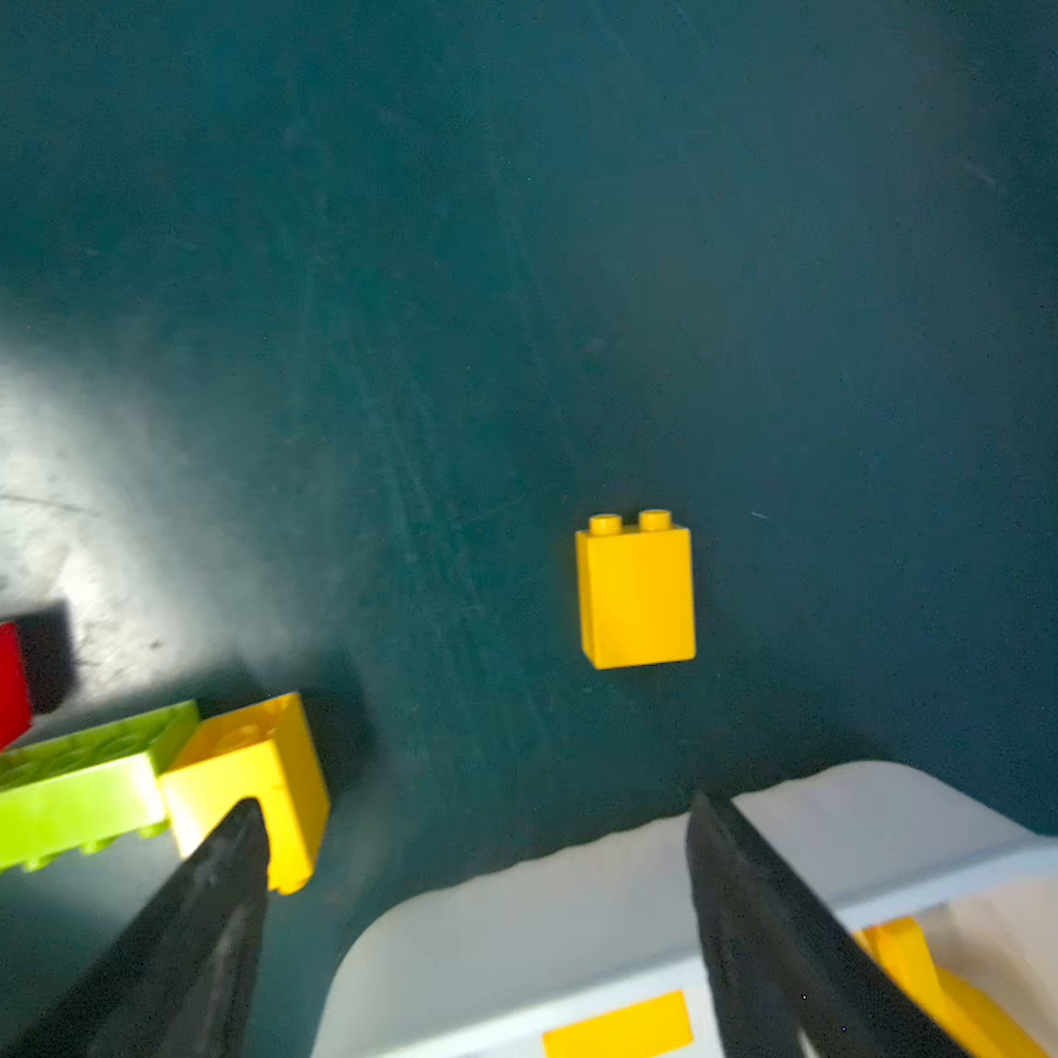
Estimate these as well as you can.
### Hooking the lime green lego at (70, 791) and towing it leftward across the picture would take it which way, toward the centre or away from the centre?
away from the centre

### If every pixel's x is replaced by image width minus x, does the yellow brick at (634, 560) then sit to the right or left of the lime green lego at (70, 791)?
left

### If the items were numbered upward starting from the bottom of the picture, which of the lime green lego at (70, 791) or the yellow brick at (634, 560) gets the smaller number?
the lime green lego

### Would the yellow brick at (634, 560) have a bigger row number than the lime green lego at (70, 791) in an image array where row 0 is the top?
no

